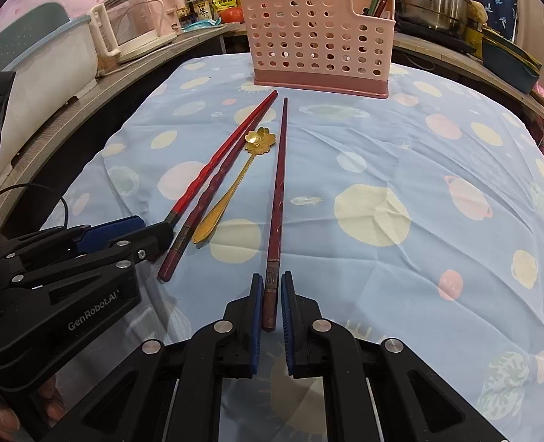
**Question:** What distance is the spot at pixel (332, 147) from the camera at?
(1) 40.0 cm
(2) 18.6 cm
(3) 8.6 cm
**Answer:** (2) 18.6 cm

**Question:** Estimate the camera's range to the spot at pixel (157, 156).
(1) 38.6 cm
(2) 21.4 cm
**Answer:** (2) 21.4 cm

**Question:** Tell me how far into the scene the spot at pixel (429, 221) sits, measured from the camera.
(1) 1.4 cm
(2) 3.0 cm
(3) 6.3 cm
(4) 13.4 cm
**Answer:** (4) 13.4 cm

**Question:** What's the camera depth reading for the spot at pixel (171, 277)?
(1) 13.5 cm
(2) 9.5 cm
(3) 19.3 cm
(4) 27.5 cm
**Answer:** (1) 13.5 cm

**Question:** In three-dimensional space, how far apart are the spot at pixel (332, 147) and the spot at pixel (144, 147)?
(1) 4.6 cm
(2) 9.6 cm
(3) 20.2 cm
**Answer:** (3) 20.2 cm

